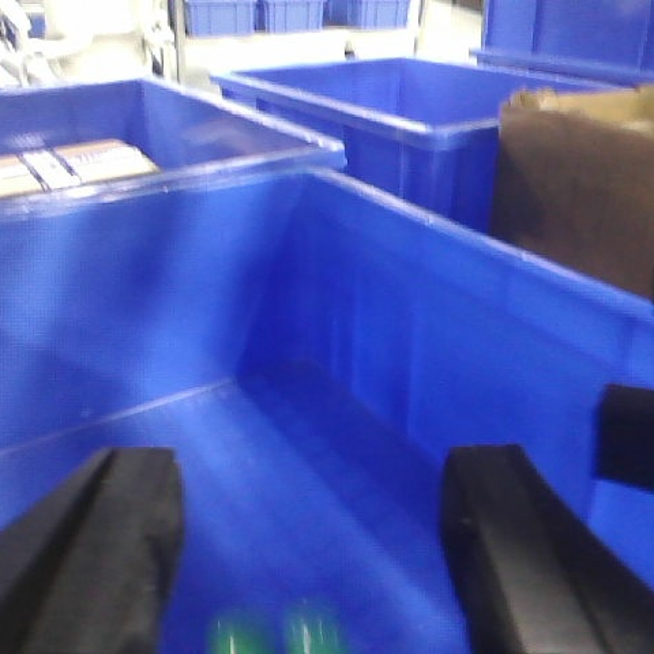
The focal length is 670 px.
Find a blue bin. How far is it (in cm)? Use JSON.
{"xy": [428, 315], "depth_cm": 39.6}
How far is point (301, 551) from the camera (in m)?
0.379
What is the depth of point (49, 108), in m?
0.797
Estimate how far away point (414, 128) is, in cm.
57.6
